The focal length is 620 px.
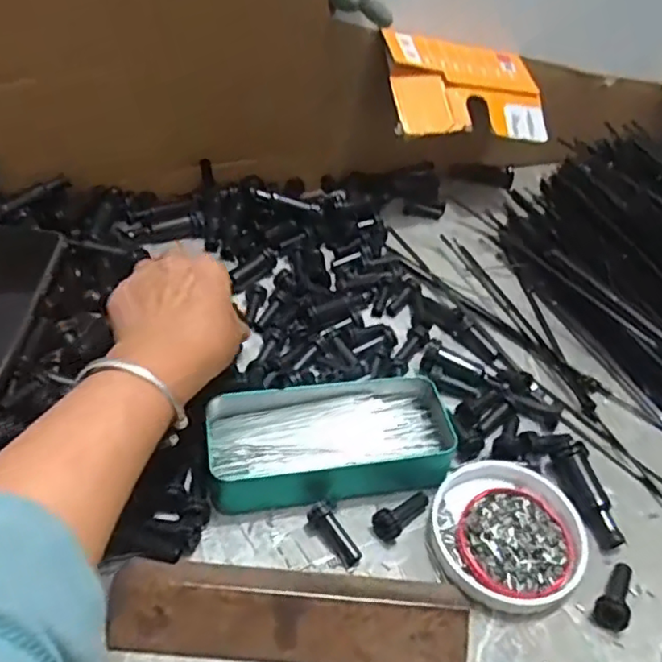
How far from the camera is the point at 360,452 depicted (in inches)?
15.79

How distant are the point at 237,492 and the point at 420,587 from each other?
0.392 ft

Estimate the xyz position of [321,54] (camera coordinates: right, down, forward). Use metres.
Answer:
(-0.008, -0.242, 0.539)

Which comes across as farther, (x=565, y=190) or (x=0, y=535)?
(x=565, y=190)

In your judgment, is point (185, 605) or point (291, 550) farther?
point (291, 550)

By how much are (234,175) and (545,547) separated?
44.0 centimetres

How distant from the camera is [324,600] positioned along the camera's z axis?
0.314 m

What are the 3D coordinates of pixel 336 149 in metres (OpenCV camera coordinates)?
(0.006, -0.195, 0.662)

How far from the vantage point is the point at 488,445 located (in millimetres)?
421

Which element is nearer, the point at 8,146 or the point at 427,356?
the point at 427,356

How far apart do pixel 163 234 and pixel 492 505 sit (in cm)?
37.0

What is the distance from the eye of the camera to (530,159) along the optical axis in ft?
2.134

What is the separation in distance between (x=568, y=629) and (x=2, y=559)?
290 millimetres

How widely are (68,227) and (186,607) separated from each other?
362 mm

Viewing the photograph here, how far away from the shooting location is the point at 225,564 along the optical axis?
34.7 cm

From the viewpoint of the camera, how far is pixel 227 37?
1.671ft

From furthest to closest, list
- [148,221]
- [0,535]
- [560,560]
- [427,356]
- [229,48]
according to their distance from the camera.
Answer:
[148,221] > [229,48] > [427,356] > [560,560] > [0,535]

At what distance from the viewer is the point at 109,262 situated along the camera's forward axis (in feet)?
1.687

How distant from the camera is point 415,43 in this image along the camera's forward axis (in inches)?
23.10

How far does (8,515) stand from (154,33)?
16.77 inches

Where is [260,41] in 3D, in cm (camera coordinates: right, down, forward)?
(-5.8, -24.0, 51.2)

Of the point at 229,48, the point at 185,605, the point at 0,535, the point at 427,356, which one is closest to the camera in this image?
the point at 0,535

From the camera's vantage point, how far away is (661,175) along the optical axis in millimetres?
563
